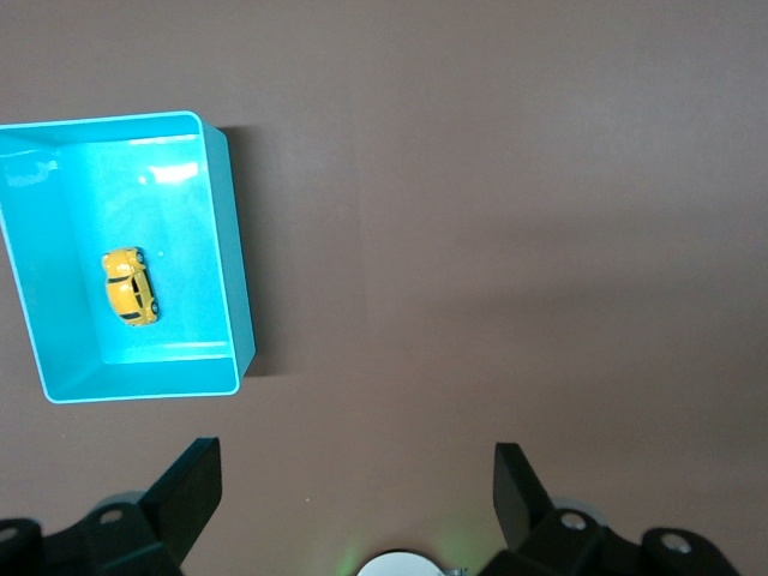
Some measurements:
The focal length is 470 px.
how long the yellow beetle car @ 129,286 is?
The longest side of the yellow beetle car @ 129,286 is approximately 102 mm.

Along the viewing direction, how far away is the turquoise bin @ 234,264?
The distance from the camera to the turquoise bin @ 234,264 is 574 mm.

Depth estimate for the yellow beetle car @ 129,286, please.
Measured from the camera, the yellow beetle car @ 129,286 is 597 mm away.

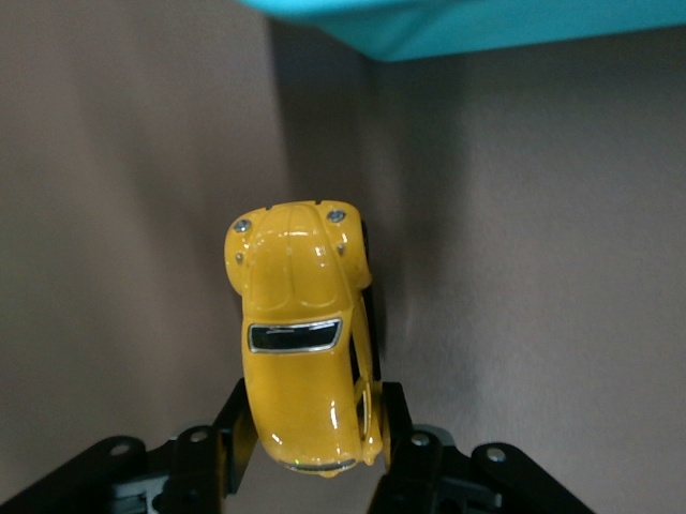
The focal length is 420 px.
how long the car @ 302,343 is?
The longest side of the car @ 302,343 is approximately 89 mm.

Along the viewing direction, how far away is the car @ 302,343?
The distance from the camera to the car @ 302,343 is 123 mm.

